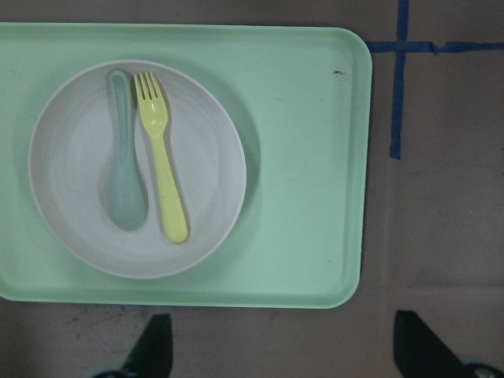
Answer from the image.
which direction should the robot hand go, and how much, to face the plate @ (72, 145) straight on
[cm] Format: JSON Use signs: + is right and up. Answer: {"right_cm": -18.6, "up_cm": 8.2}
As viewed from the wrist camera, by how much is the grey-green spoon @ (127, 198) above or below the gripper's line (cm)? Format: JSON Positive means up. Answer: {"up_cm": 3.0}
The grey-green spoon — how far ahead of the fingertips along the approach axis (cm)? Format: JSON Answer: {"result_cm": 20.0}
In gripper-forward terms, how far away is the plate from the tips (cm)? Format: JSON Answer: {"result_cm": 19.6}
